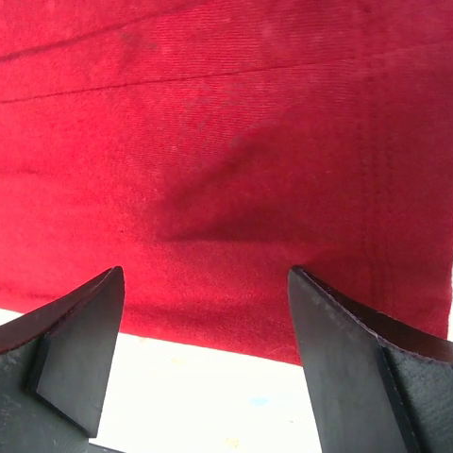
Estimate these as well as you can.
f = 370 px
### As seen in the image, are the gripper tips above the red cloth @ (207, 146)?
no

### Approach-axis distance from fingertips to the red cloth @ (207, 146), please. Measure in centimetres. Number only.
2.5

